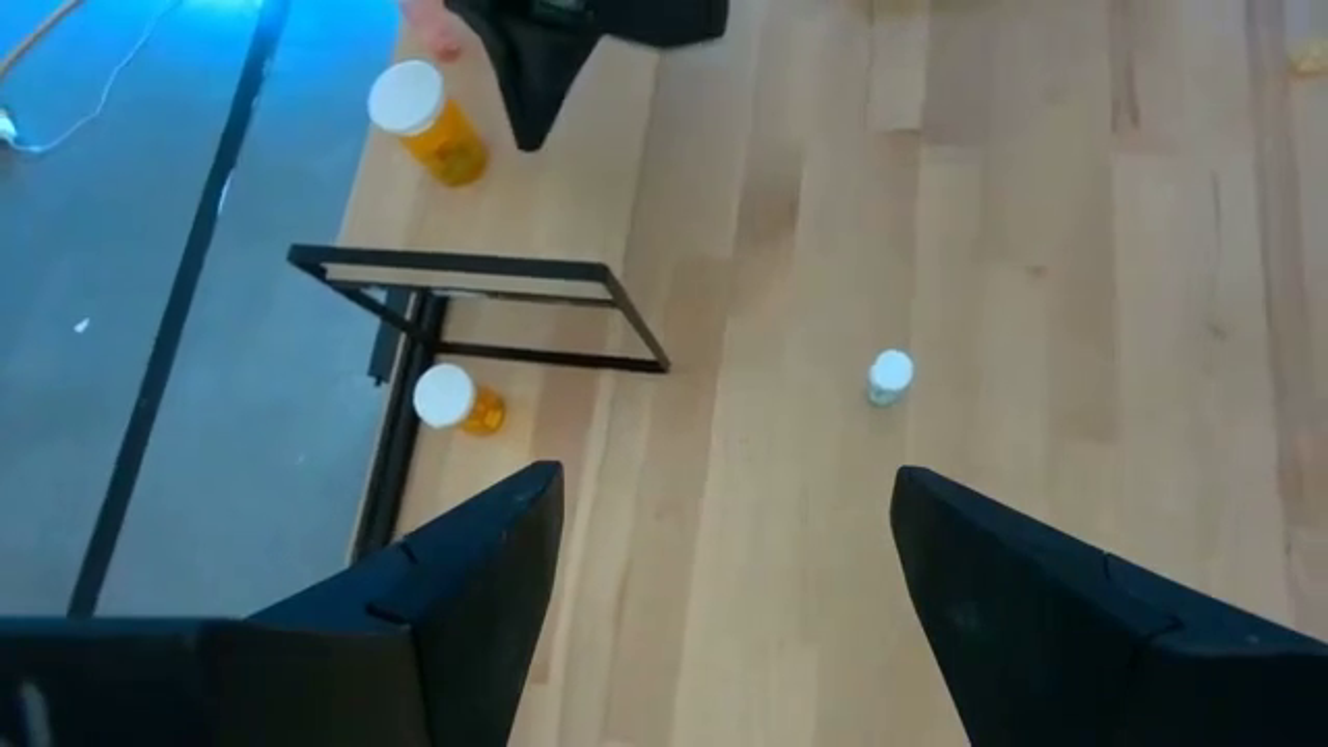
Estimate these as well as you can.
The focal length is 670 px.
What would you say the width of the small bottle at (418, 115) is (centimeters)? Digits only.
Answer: 3.8
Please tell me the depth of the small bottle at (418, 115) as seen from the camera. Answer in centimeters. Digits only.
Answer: 38.2
